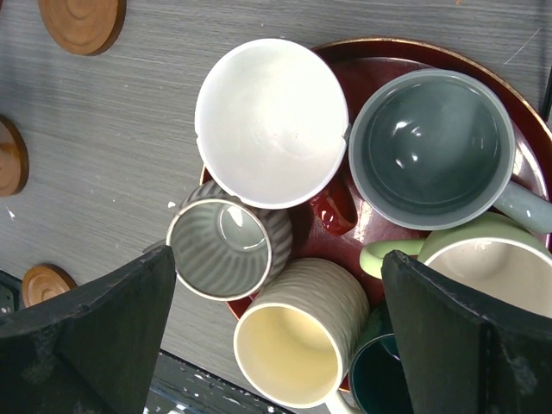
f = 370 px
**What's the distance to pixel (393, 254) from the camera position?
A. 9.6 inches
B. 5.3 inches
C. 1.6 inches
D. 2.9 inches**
B

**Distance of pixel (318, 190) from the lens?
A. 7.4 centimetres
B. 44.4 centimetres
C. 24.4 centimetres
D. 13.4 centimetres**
C

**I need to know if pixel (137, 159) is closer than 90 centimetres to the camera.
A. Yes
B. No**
A

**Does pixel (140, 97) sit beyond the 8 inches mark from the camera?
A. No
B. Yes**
B

